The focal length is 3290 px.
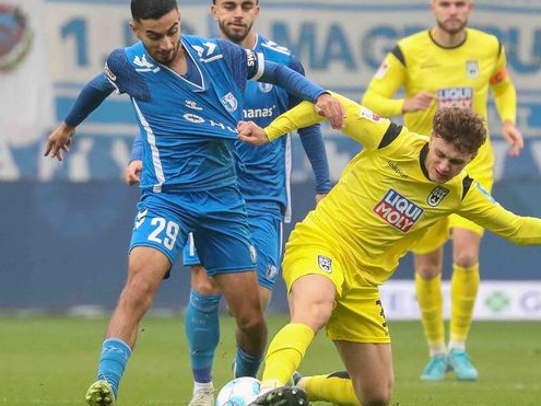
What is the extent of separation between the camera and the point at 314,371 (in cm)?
2461

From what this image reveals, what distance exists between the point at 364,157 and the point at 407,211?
0.45 meters

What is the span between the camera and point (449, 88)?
933 inches

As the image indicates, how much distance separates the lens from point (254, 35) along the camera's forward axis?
19.2 meters

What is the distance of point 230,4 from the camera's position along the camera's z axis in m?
18.8

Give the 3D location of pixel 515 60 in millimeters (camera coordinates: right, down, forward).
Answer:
(3219, -1868, 43290)

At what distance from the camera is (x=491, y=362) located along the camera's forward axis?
1056 inches

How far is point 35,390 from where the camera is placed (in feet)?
69.7

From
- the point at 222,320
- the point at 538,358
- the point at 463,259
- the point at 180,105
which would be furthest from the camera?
the point at 222,320

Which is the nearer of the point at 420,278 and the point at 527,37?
the point at 420,278

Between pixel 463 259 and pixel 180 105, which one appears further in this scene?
pixel 463 259

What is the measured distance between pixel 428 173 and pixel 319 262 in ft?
2.26

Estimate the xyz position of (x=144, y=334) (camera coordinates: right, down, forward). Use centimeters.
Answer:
(-126, 132, 3314)

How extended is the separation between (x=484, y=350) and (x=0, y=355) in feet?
14.9

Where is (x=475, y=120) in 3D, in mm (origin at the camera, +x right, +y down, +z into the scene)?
(963, -384, 15431)

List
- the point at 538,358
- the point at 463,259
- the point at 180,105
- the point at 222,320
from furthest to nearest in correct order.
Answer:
the point at 222,320, the point at 538,358, the point at 463,259, the point at 180,105

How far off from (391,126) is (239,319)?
1324mm

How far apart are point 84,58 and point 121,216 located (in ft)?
15.2

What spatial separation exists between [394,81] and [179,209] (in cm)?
810

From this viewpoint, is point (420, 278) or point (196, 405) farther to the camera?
point (420, 278)

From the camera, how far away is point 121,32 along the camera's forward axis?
42453 mm

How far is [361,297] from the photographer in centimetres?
1651

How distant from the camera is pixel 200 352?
61.4 feet
